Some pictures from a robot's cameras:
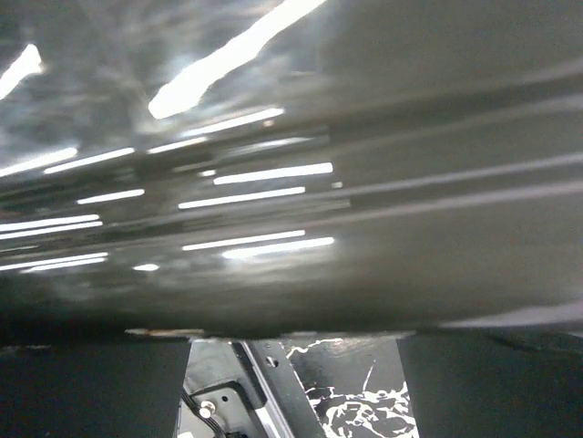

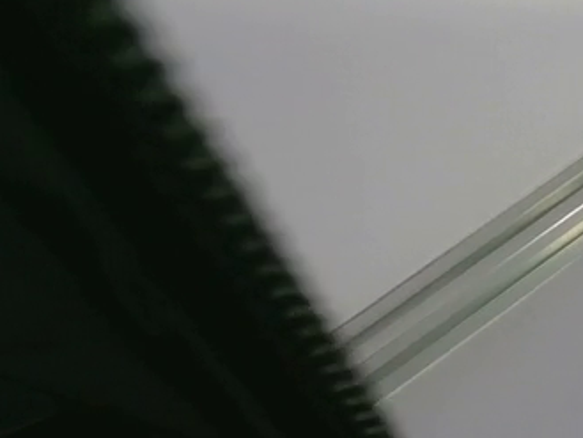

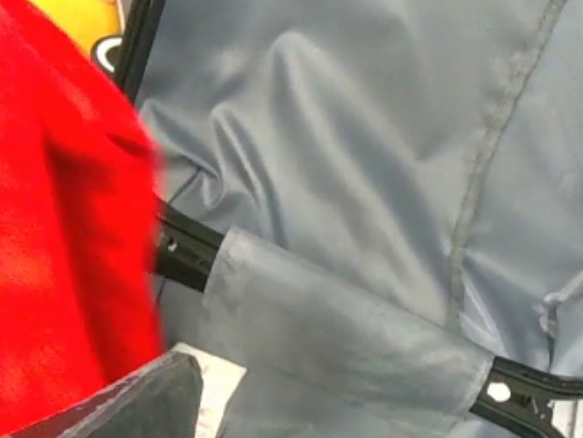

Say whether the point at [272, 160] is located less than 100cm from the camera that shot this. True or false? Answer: true
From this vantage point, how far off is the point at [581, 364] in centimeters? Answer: Approximately 47.7cm.
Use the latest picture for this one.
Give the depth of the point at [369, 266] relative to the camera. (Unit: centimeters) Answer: The depth is 49.5cm.
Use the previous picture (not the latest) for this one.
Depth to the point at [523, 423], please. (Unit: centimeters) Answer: It's about 30.4cm away.
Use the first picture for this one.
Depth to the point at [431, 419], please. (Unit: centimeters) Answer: Estimated at 9.6cm.
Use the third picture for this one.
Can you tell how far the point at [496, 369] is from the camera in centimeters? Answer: It's about 46.9cm away.
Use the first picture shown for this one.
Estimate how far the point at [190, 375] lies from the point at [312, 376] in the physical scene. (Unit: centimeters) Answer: Approximately 11.7cm.
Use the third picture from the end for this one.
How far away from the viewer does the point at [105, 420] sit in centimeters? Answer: 7.5cm, roughly.
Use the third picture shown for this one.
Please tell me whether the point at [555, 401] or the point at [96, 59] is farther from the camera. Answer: My answer is the point at [96, 59].
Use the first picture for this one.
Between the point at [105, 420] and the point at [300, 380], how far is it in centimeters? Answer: Straight line: 25.2cm.
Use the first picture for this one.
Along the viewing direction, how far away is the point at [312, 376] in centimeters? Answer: I'd say 30.1cm.
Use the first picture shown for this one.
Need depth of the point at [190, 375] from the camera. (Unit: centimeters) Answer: Depth: 33.2cm.
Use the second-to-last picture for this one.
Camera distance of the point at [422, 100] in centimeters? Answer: 31.9cm from the camera.
